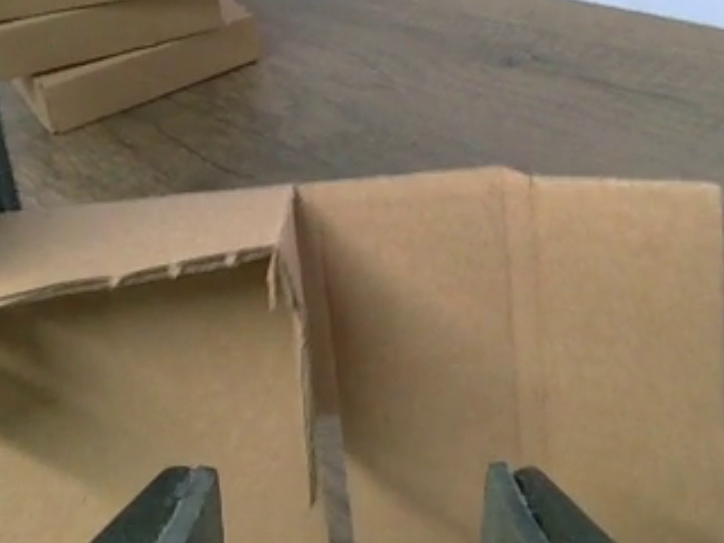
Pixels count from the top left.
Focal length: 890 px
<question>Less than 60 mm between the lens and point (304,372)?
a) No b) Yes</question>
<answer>a</answer>
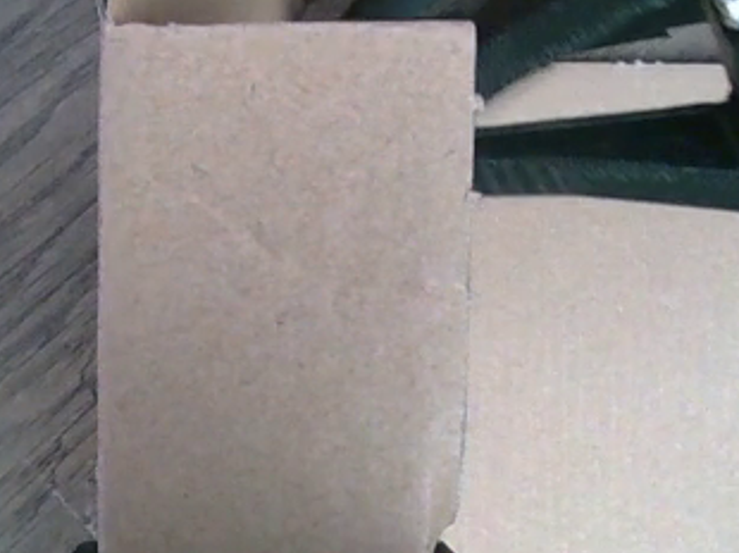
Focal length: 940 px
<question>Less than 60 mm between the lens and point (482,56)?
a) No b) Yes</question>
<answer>a</answer>
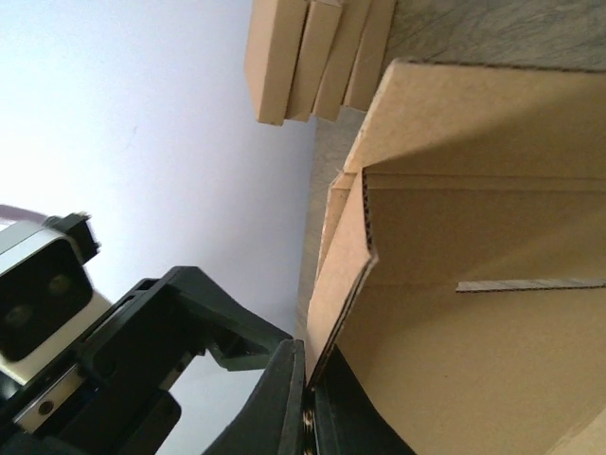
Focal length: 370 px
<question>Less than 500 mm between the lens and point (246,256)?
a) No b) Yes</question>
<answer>a</answer>
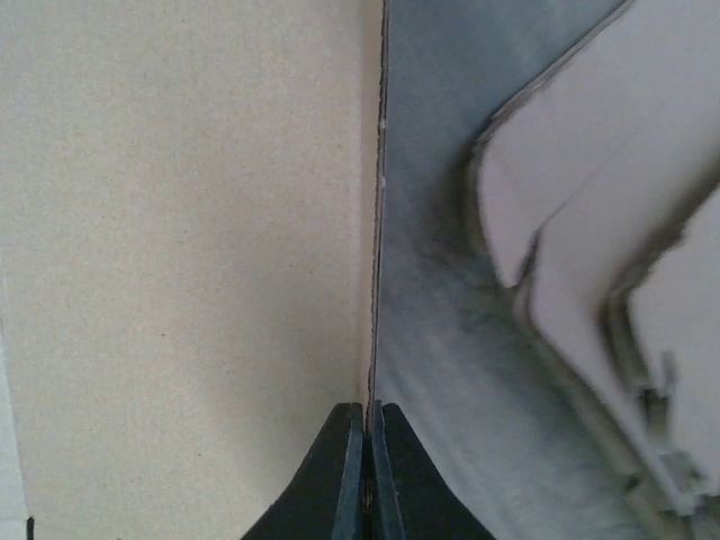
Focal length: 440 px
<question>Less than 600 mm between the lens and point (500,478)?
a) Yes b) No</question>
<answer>a</answer>
